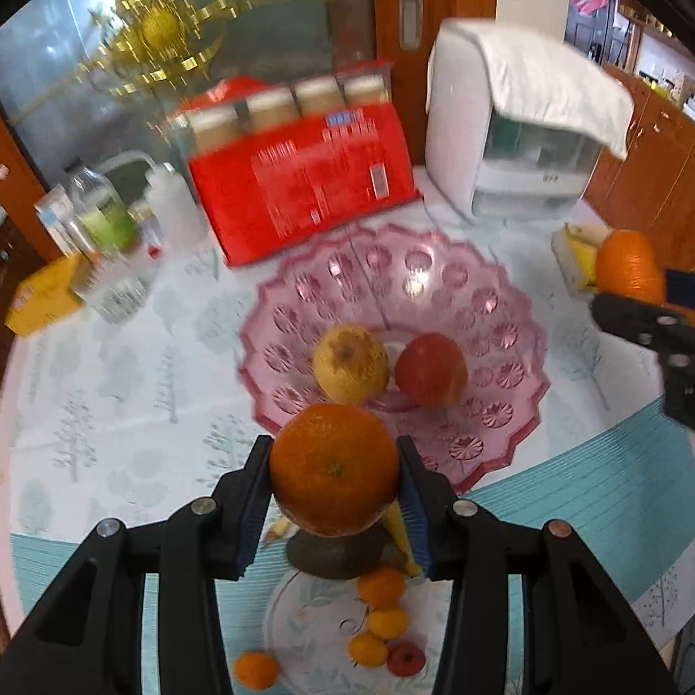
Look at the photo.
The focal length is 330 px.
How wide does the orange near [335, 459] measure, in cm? roughly 4.1cm
